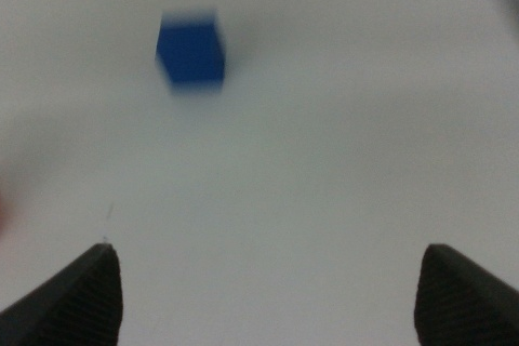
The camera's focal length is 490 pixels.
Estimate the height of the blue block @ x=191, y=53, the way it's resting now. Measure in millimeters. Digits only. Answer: 49
